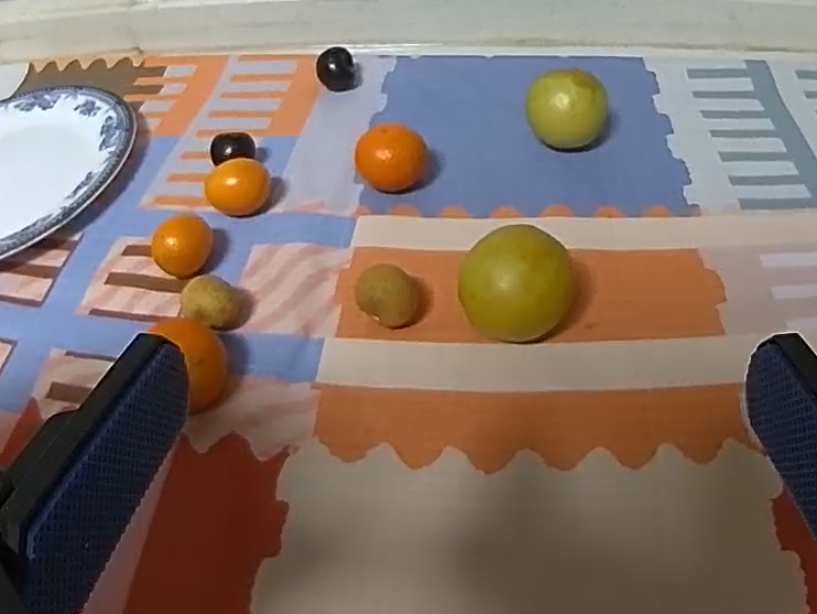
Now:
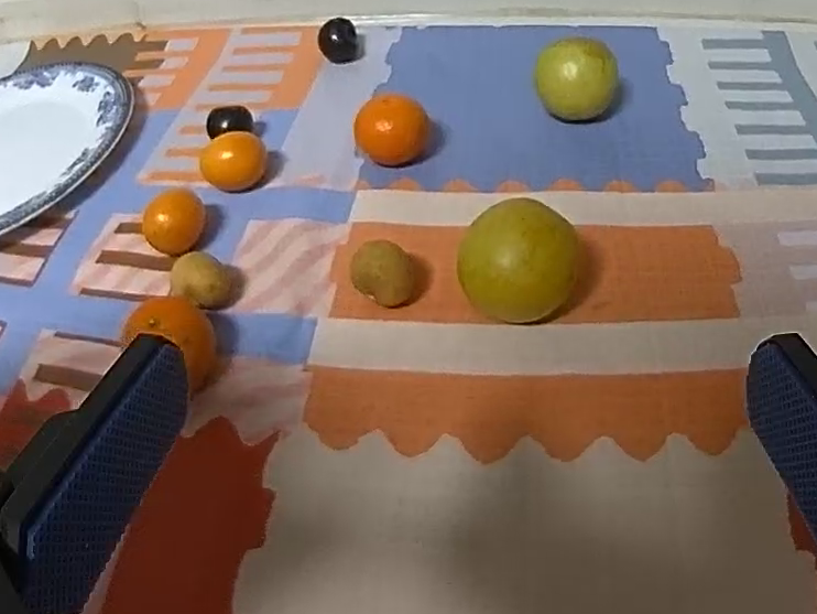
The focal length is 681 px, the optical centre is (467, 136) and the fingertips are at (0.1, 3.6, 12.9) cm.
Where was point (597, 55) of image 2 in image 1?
[587, 85]
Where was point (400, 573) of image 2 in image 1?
[407, 579]
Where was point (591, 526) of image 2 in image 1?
[587, 532]
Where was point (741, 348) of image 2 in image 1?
[731, 361]
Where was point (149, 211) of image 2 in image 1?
[158, 234]
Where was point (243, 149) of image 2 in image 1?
[248, 175]
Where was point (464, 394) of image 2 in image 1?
[465, 409]
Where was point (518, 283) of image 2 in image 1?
[516, 304]
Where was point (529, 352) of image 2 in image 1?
[526, 369]
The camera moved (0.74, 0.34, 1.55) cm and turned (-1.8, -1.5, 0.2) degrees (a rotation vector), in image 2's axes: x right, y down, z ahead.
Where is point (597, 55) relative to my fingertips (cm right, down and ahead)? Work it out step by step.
Match in image 1: (587, 85)
Lens distortion: small
Corrected for the turn = (587, 85) rotated by (1.8, 1.5, -0.2) degrees = (606, 63)
Shift in x = 606 - 597 = 9 px, too small to triangulate
Depth ≈ 36.9 cm
Right of the camera = (x - centre x) * depth / focal length = (597 - 467) * 36.9 / 681 = 7.0 cm
Down from the camera = (y - centre y) * depth / focal length = (55 - 136) * 36.9 / 681 = -4.4 cm
From the fingertips = (right, down, depth) - fingertips = (7.0, -4.4, 36.9) - (0.1, 3.6, 12.9) = (6.9, -8.0, 24.0) cm
If I closed now, would that point be between the fingertips? no
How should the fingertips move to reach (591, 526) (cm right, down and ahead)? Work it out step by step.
Match in image 1: (587, 532)
Lens distortion: too large to triangulate
Depth ≈ 19.8 cm
Right of the camera ≈ 4.1 cm
Down from the camera ≈ 13.0 cm
From the fingertips = (right, down, depth) - fingertips = (4.1, 13.0, 19.8) - (0.1, 3.6, 12.9) = (4.0, 9.4, 6.9) cm
If I closed now, would that point be between the fingertips? no
